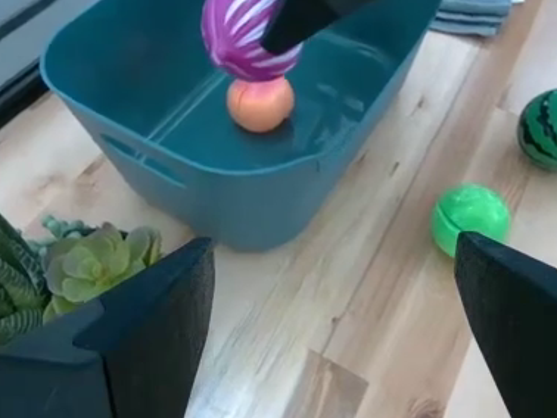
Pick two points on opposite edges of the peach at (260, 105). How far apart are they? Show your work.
Actual span ≈ 5.3 cm
Opposite edges: (227, 108), (293, 103)
Span in the image = √((293 − 227)² + (108 − 103)²) = 66 px
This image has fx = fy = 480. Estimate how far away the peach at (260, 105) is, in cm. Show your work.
Depth = focal length × actual span ÷ span in the image = 480 × 5.3 ÷ 66 = 38.5 cm
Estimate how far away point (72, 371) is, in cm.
5.2
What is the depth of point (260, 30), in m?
0.238
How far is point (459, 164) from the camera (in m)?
0.384
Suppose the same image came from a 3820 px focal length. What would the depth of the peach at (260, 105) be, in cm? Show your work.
Depth = focal length × actual span ÷ span in the image = 3820 × 5.3 ÷ 66 = 306.8 cm
